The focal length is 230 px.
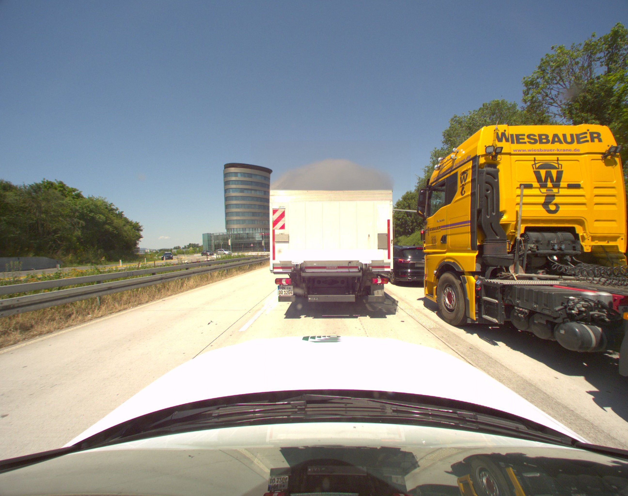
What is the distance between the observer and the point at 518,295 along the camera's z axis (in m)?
3.26

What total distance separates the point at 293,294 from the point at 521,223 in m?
4.47

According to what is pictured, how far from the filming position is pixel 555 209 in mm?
3961

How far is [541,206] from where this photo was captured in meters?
3.94

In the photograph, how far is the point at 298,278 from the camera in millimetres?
7134

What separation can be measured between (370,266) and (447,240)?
1.62m

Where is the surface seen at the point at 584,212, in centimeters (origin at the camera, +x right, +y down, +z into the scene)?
(447, -56, 395)

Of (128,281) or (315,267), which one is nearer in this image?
(315,267)

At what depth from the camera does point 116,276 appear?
675cm

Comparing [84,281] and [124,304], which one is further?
[124,304]

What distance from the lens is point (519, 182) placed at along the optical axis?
4007 millimetres

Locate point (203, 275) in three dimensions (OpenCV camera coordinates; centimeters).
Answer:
(-570, 140, 1163)

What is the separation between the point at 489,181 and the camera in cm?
397

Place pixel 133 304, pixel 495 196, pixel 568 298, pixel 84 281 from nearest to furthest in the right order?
1. pixel 568 298
2. pixel 495 196
3. pixel 84 281
4. pixel 133 304

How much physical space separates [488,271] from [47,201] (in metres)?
34.2

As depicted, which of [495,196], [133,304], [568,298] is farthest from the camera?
[133,304]

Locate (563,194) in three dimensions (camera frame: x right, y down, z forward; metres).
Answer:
(4.13, -0.86, 3.95)

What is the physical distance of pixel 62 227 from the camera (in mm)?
25788

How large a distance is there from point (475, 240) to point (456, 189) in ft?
3.40

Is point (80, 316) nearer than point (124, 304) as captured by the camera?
Yes

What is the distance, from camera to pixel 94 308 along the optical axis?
586 cm

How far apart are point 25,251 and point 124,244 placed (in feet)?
92.3

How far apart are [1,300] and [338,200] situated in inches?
261
